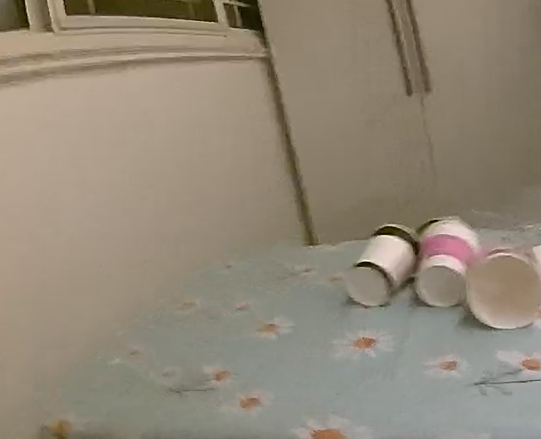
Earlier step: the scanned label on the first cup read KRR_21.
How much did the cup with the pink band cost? The photo doesn't show what the cup cost, so I can't tell.
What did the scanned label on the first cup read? The scanned label on the first cup read KRR_21.
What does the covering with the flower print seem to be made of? It seems to be made of fabric or a thin plastic sheet.
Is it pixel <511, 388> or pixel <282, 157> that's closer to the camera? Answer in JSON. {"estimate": "pixel <511, 388>"}
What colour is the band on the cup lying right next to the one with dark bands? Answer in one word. Pink
